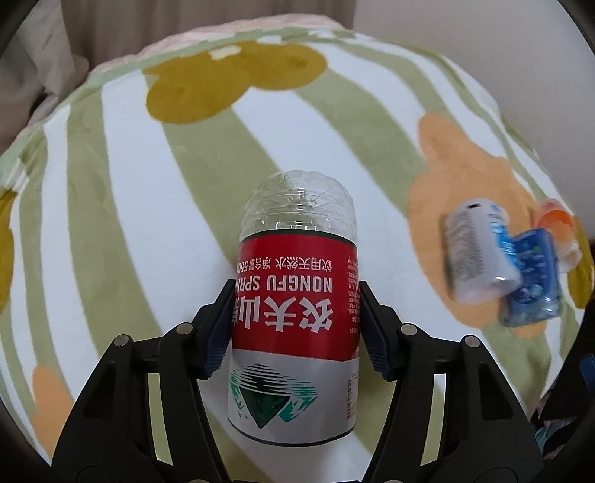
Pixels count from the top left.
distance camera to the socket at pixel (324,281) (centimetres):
no socket in view
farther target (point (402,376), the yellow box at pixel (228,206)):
yellow box not visible
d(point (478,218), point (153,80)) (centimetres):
36
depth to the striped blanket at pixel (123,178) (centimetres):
14
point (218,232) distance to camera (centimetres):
14
